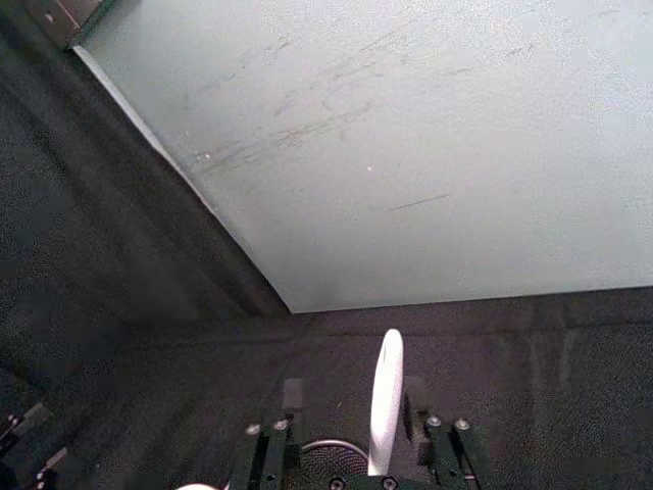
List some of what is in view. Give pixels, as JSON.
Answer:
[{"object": "spoon", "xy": [386, 393]}]

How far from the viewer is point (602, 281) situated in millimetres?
676

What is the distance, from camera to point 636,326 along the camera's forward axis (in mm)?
288

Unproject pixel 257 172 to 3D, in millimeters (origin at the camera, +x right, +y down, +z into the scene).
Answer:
(-137, -149, 810)

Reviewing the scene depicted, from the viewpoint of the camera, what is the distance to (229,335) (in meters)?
0.569

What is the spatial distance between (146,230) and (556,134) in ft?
2.624

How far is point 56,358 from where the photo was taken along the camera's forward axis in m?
0.804

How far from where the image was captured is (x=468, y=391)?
32.3 centimetres

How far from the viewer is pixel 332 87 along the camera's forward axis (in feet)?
2.074

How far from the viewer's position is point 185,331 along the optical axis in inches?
25.83

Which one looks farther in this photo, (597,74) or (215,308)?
(215,308)

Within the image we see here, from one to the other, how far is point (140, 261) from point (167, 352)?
33.2cm

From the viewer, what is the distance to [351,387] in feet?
1.282

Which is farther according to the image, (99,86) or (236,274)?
(236,274)

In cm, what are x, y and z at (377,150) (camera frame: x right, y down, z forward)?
(8.6, -16.1, 67.6)

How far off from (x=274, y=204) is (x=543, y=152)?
0.507 meters

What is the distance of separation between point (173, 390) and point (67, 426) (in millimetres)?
234

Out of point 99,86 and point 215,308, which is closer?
point 99,86
